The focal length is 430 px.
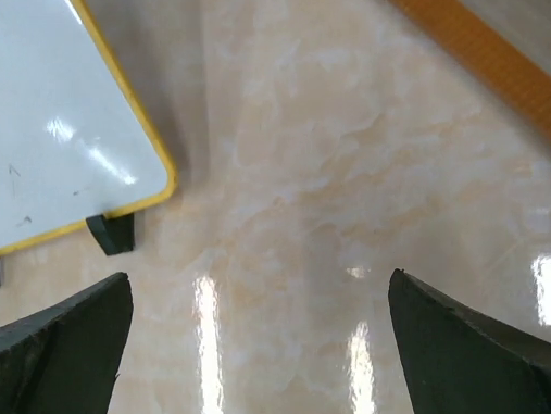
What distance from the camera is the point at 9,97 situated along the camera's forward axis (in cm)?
25.8

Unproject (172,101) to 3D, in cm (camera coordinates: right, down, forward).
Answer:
(-7.5, -7.6, 31.2)

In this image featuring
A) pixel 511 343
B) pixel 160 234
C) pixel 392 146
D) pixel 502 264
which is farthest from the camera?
pixel 160 234

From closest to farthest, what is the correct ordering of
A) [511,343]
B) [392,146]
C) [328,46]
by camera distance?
[511,343], [392,146], [328,46]

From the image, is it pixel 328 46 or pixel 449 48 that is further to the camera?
pixel 328 46

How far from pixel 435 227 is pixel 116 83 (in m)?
0.20

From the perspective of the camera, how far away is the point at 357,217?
0.25 meters

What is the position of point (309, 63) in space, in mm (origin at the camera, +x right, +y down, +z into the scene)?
(22, -91, 275)

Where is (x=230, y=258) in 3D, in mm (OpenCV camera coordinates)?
(-29, 34, 278)

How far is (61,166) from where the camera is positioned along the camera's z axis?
0.906 feet

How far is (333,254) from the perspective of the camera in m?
0.25

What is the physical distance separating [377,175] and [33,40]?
208 millimetres

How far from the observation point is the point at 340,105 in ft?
0.86

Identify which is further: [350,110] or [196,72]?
[196,72]

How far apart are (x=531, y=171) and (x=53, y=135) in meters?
0.28

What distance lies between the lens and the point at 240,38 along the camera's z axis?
0.30 m

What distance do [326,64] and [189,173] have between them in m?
0.12

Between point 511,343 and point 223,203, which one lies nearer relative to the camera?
point 511,343

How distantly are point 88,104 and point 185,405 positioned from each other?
20.1 cm

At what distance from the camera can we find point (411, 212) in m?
0.24

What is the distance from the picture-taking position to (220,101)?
29.6 cm

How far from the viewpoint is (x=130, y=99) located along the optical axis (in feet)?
0.80

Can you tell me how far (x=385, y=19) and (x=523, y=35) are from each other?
3.04 inches
